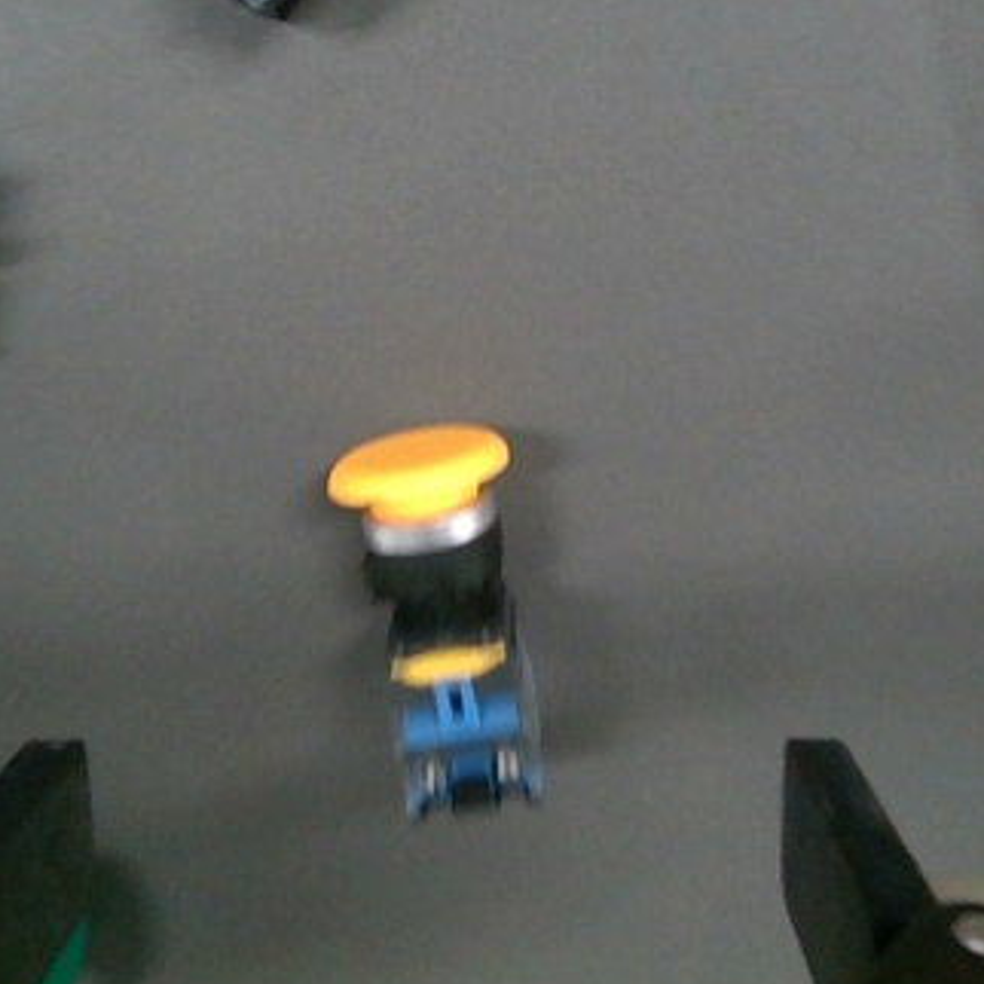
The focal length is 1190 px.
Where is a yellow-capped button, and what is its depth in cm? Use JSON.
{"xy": [417, 475], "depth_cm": 24.6}
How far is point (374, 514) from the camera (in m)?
0.25
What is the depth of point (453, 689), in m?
0.25
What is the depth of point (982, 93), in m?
0.26
